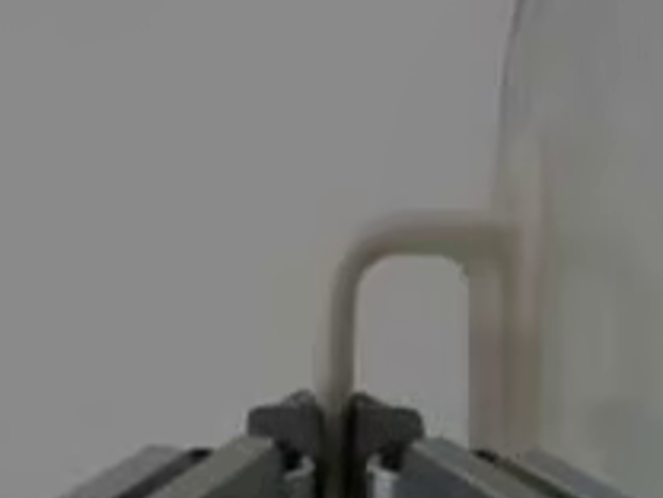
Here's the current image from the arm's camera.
Query: Let me know the depth of the spot at (x=253, y=30).
Result: 53.9 cm.
Query: what is distance of the spot at (x=269, y=330) to the camera
Result: 55.7 cm.
Query: what is distance of the spot at (x=7, y=129) to the camera
Result: 53.7 cm.
